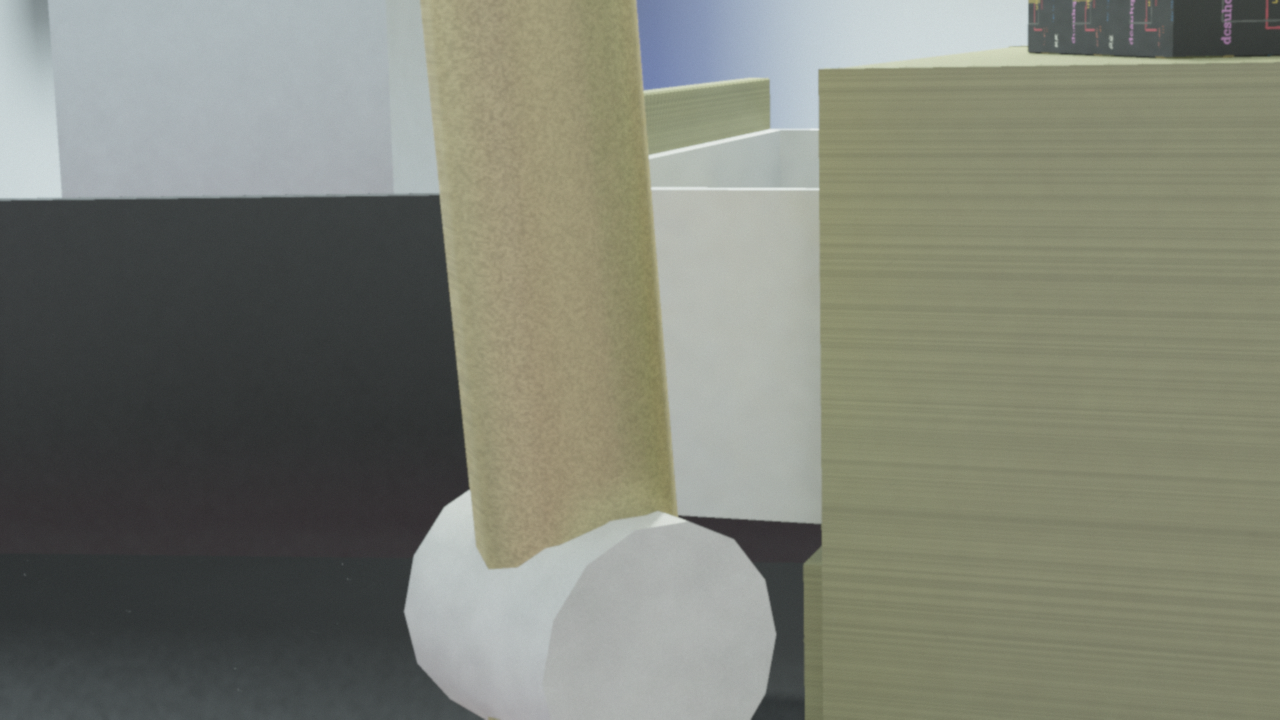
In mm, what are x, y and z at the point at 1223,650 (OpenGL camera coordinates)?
(195, -97, -675)

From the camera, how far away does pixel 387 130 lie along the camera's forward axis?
10.965ft

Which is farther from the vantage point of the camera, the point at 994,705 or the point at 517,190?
the point at 994,705

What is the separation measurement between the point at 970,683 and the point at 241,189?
2.83 m

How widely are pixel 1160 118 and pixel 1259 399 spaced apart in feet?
0.32

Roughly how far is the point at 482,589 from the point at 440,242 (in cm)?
89.0

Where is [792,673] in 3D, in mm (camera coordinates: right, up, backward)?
(85, -174, -1119)

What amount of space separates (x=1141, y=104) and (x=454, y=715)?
0.56m

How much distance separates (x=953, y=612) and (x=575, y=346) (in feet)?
0.62

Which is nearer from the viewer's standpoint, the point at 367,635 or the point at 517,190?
the point at 517,190

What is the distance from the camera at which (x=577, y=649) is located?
0.59 m

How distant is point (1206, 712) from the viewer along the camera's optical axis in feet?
2.23

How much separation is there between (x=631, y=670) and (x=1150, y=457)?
195mm

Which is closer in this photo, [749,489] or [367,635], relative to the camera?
[749,489]

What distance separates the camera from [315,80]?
3344 millimetres

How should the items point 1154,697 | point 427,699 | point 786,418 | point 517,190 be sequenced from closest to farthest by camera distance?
point 517,190 < point 1154,697 < point 786,418 < point 427,699

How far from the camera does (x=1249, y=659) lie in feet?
2.21

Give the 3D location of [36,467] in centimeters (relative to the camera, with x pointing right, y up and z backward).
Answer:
(-46.8, -8.3, -156.4)

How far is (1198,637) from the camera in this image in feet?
2.22

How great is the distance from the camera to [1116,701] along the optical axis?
690 millimetres

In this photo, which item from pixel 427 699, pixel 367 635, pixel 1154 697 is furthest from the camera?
pixel 367 635

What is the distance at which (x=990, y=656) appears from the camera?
2.301 feet

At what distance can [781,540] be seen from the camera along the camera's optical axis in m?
1.50
